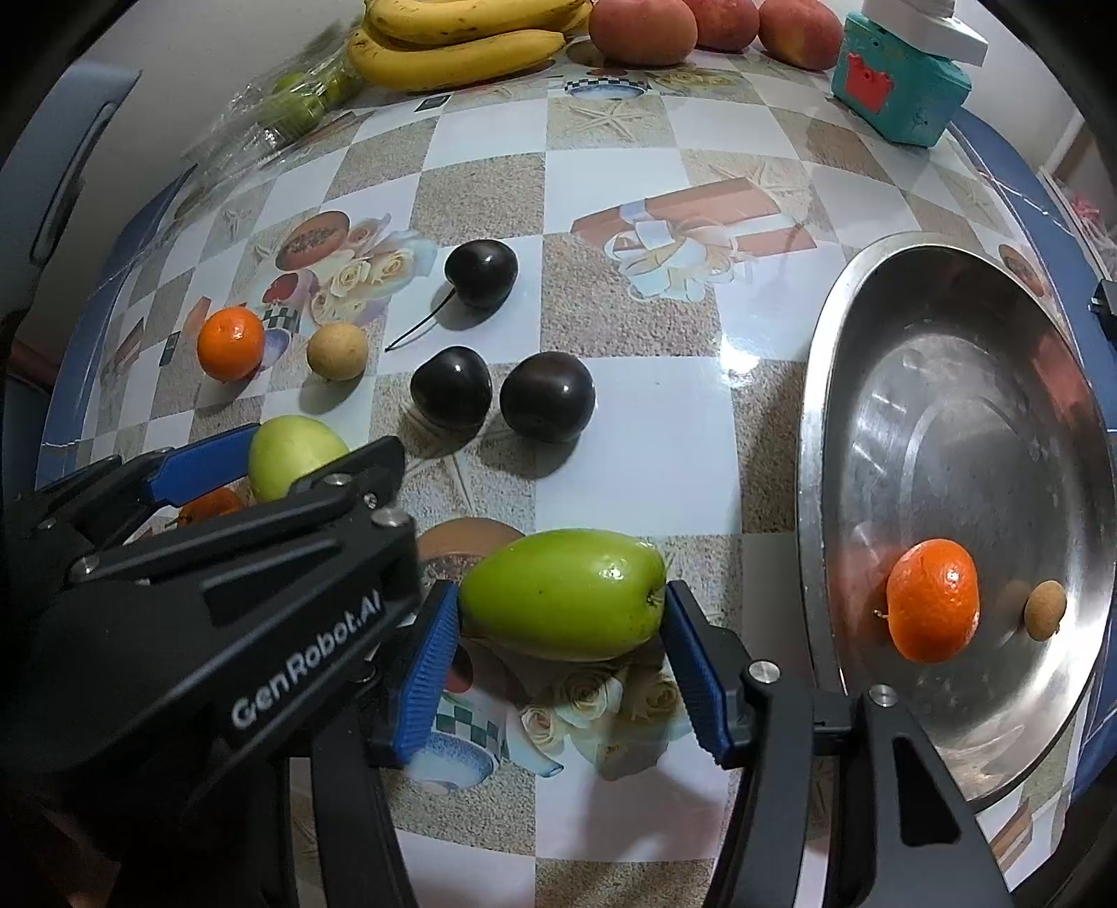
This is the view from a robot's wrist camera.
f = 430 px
(1) A puck slides from the small tan fruit near x=339, y=348 horizontally toward the left border of the image. Will it go over the image's central vertical line?
Solution: no
(2) Suppose I mirror this picture across its horizontal axis. Would the small tan fruit near x=339, y=348 then appear on the left or right?
Solution: left
